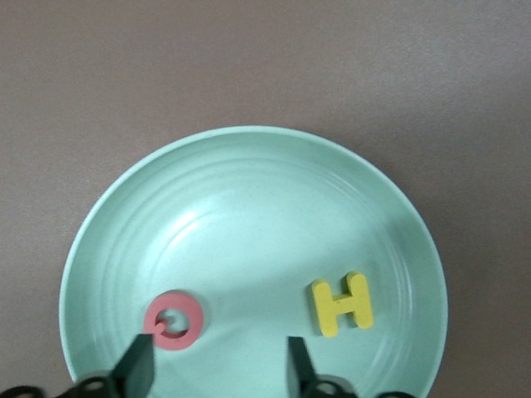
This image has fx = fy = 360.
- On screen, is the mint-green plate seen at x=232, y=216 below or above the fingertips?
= above
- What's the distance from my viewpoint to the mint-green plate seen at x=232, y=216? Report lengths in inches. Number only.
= 8.0
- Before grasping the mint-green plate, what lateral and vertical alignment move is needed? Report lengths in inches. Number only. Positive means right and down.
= 0.2, -2.6
